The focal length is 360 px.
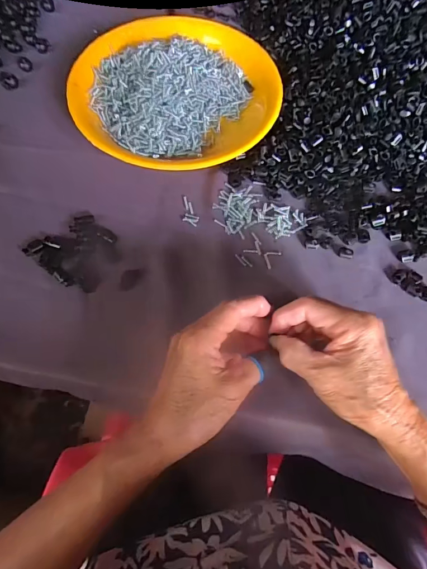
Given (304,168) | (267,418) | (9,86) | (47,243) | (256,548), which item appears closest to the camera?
(256,548)

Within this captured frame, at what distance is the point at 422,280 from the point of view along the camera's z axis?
1.201ft

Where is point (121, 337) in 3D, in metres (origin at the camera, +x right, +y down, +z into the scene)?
(-0.090, 0.052, 0.346)

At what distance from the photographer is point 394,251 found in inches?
15.22

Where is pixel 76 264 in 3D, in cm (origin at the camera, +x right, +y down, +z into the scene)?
(-14.0, -2.0, 36.7)

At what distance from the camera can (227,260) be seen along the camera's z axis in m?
0.373

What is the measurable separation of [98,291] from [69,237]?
7.0cm

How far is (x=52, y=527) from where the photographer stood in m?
0.236

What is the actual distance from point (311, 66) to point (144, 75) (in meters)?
0.205

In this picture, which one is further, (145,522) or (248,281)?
(145,522)

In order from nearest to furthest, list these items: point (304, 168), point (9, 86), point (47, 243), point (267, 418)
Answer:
1. point (267, 418)
2. point (47, 243)
3. point (304, 168)
4. point (9, 86)

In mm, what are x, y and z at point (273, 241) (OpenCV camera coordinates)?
(64, -46, 385)

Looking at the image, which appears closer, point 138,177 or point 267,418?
point 267,418

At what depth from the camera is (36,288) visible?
0.358 meters

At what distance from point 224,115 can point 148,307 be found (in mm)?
261

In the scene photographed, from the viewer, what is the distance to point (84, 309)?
355 mm

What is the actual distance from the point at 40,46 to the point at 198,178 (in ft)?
1.014

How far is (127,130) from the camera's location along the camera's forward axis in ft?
1.331

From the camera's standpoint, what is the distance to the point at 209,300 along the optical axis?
1.158 ft

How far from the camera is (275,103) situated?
421 millimetres

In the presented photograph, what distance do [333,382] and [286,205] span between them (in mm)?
217

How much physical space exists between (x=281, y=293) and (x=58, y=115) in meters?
0.353

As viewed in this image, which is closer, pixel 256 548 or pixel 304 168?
pixel 256 548
